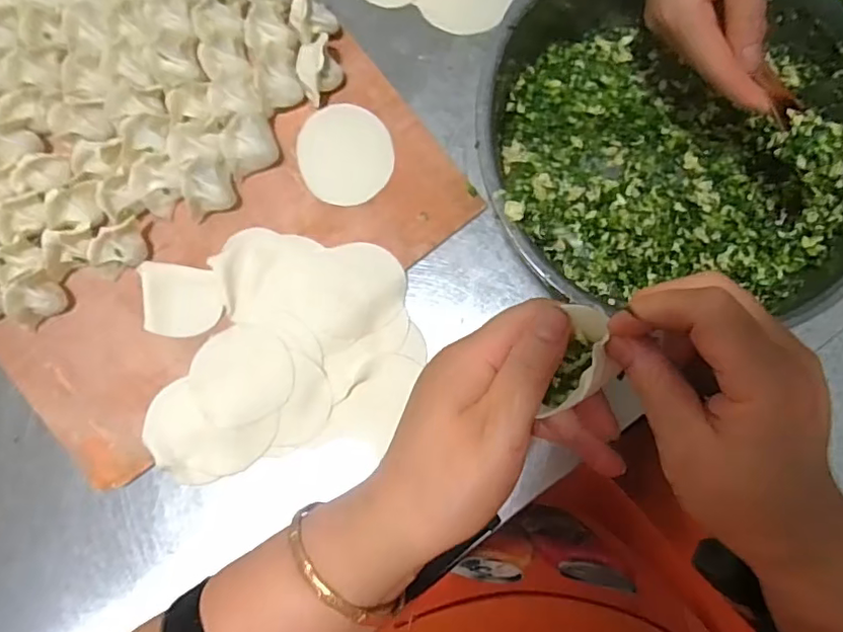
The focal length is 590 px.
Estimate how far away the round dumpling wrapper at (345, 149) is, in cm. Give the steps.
Edge pixels: (345, 103), (345, 207)
Actual span ~ 8.0 cm
Span in the image = 207 - 103 = 104 px
Distance = focal length * actual span / span in the image = 590 * 8.0 / 104 = 45.4 cm
